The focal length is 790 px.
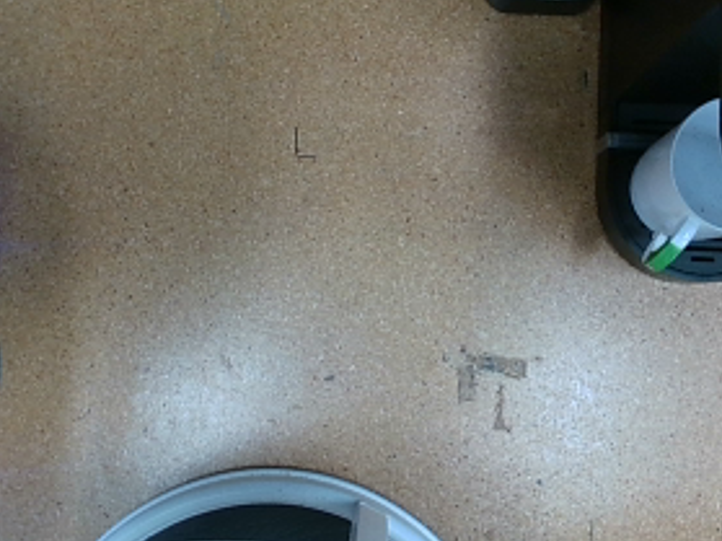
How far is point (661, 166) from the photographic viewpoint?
444mm

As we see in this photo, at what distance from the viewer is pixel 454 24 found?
0.525 m

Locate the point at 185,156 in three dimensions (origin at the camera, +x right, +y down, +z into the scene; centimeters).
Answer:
(-11.6, -7.5, 52.5)

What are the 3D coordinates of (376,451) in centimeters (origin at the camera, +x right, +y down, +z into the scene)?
(1.0, 11.7, 51.2)

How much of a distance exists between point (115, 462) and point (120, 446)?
10 mm

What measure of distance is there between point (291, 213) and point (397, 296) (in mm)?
89

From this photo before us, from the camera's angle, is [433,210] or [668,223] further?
[433,210]

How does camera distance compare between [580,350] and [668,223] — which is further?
[580,350]

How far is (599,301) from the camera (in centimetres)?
51.2

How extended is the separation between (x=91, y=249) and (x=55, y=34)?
0.474ft

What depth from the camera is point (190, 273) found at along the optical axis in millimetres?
521

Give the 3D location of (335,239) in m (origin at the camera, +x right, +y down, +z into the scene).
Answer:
(-0.017, -0.020, 0.520)

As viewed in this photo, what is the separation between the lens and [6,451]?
51.8 centimetres

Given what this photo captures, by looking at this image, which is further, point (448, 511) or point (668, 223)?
point (448, 511)

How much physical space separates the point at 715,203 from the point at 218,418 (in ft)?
1.070

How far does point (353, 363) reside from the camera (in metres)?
0.515

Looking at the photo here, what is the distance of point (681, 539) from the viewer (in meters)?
0.503

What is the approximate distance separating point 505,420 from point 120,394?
25.0 cm

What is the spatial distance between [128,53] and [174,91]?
0.040 meters

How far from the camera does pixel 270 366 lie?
51.6 centimetres

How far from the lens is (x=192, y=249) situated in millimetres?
522
